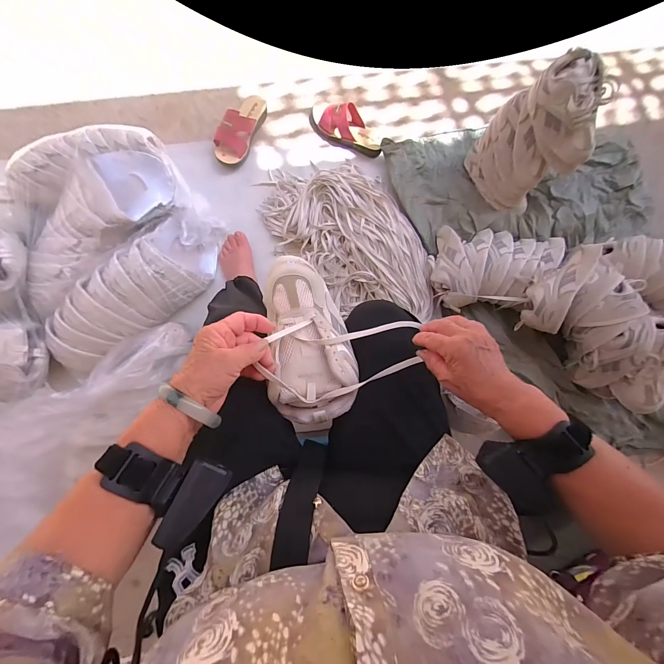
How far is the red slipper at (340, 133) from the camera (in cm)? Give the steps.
Edges: (308, 116), (381, 140)
Actual size across the line of sight ~ 21.8 cm
Size in the image = sqrt((381 - 308)**2 + (140 - 116)**2) = 77 px
Focal length ~ 320 px
Distance from the camera = focal length * actual size / size in the image = 320 * 21.8 / 77 = 90.6 cm
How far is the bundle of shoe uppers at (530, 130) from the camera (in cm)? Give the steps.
Edges: (478, 192), (611, 78)
Actual size across the line of sight ~ 44.7 cm
Size in the image = sqrt((611 - 478)**2 + (192 - 78)**2) = 175 px
Distance from the camera = focal length * actual size / size in the image = 320 * 44.7 / 175 = 81.7 cm
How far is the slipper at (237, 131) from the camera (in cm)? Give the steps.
Edges: (254, 95), (222, 163)
Actual size across the line of sight ~ 20.6 cm
Size in the image = sqrt((254 - 222)**2 + (163 - 95)**2) = 75 px
Distance from the camera = focal length * actual size / size in the image = 320 * 20.6 / 75 = 87.9 cm
